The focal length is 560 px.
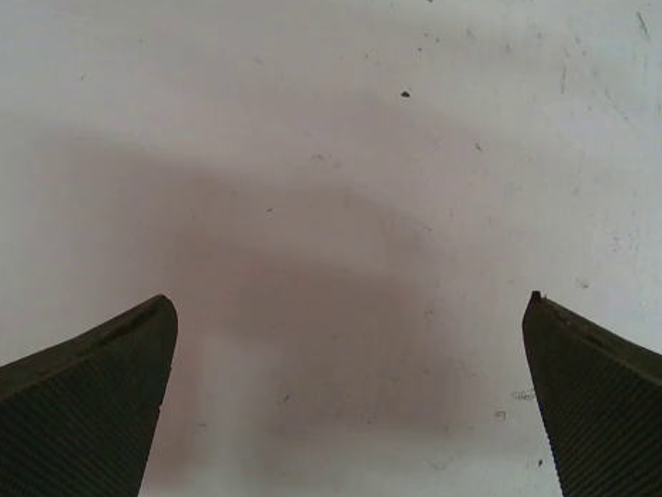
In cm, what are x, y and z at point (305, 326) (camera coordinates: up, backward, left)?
(-2.6, -18.6, 0.8)

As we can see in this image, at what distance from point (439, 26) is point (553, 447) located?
0.18m

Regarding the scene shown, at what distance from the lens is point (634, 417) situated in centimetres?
9.0

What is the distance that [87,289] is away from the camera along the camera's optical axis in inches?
7.24

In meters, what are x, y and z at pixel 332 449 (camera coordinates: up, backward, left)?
(-0.062, -0.173, -0.001)

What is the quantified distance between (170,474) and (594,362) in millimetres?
124

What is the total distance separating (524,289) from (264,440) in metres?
0.10

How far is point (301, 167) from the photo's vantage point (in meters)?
0.21

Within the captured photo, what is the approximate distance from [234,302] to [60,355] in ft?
0.28

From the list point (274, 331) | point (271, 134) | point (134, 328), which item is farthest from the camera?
point (271, 134)

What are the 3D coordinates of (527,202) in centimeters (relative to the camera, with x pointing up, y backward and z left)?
(1.7, -21.1, -7.5)

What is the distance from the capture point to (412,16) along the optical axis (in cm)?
23.8

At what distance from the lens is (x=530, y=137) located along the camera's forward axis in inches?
8.72

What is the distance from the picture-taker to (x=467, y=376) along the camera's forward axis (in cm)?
18.5

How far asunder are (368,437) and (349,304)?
4.3cm

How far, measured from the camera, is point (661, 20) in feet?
0.83

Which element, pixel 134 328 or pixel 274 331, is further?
pixel 274 331

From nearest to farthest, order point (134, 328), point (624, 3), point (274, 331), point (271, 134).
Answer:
1. point (134, 328)
2. point (274, 331)
3. point (271, 134)
4. point (624, 3)

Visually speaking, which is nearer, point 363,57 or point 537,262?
point 537,262

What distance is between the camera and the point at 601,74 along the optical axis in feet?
0.78

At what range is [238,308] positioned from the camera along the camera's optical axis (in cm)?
18.6

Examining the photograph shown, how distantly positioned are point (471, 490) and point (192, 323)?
103 millimetres

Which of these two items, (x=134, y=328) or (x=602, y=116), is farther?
(x=602, y=116)
